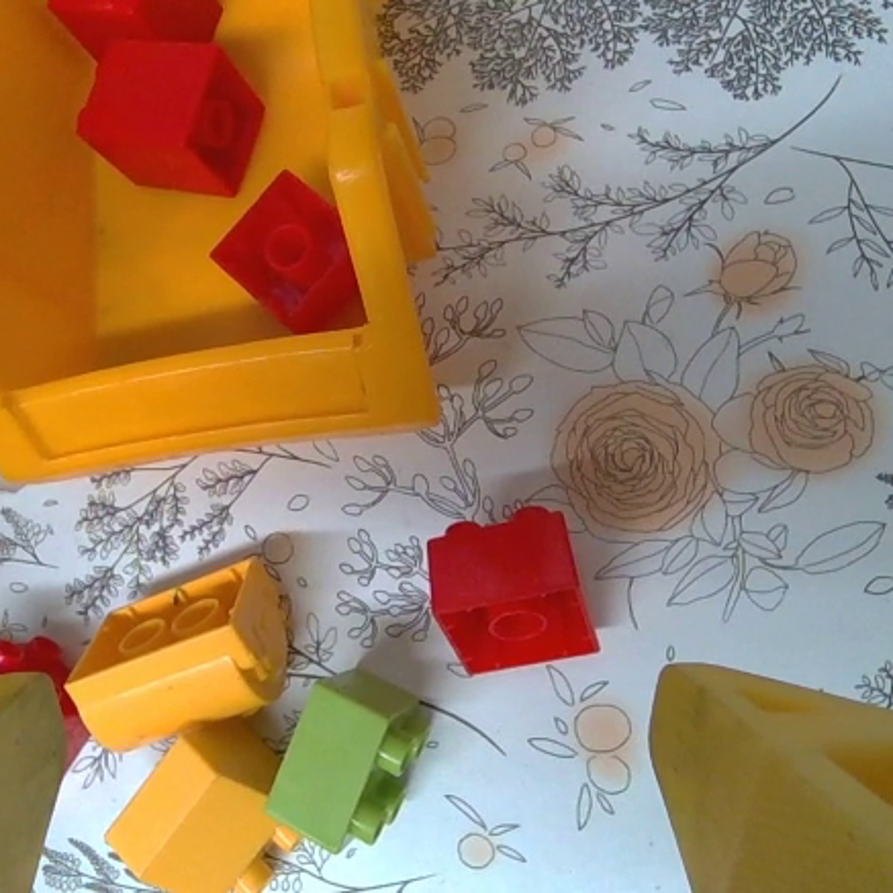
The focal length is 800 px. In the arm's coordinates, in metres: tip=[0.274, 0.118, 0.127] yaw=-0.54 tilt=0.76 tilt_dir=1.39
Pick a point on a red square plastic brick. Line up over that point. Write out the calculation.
Red square plastic brick: at (507, 585)
Going straight down, the gripper lands at: (490, 660)
Gap right in the picture ≈ 0.007 m
Gap up in the picture ≈ 0.016 m
Picture right, in the arm's axes = (cos(yaw), sin(yaw)) = (cos(-0.54), sin(-0.54)) = (0.858, -0.514)
Picture up, in the arm's axes = (-sin(yaw), cos(yaw)) = (0.514, 0.858)
Move = gap right × picture right + gap up × picture up = 0.007 × (0.858, -0.514) + 0.016 × (0.514, 0.858) = (0.014, 0.010) m
Goal = tip + move = (0.274, 0.118) + (0.014, 0.010) = (0.288, 0.128) m
Length of the move = √(0.014² + 0.010²) = 0.017 m
Lined up to begin with (within 0.02 m)? 0.017 < 0.02, so yes
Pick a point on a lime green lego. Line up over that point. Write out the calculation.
Lime green lego: at (362, 730)
Going straight down, the gripper lands at: (490, 660)
Gap right in the picture ≈ -0.027 m
Gap up in the picture ≈ -0.014 m
Picture right, in the arm's axes = (cos(yaw), sin(yaw)) = (cos(-0.54), sin(-0.54)) = (0.858, -0.514)
Picture up, in the arm's axes = (-sin(yaw), cos(yaw)) = (0.514, 0.858)
Move = gap right × picture right + gap up × picture up = -0.027 × (0.858, -0.514) + (-0.014) × (0.514, 0.858) = (-0.030, 0.002) m
Goal = tip + move = (0.274, 0.118) + (-0.030, 0.002) = (0.244, 0.120) m
Length of the move = √((-0.030)² + 0.002²) = 0.030 m
Lined up to begin with (within 0.02 m)? 0.030 ≥ 0.02, so no
